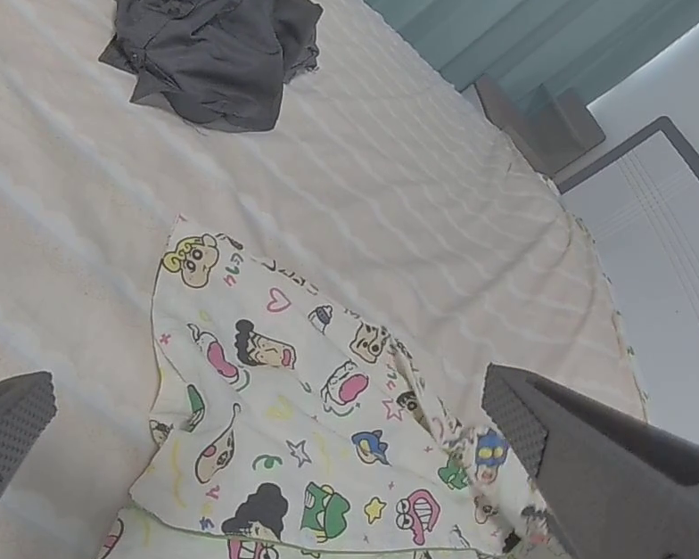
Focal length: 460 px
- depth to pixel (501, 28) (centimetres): 143
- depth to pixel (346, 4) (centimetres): 95
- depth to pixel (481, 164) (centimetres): 103
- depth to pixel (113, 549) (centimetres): 23
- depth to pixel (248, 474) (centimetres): 32
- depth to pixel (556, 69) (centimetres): 157
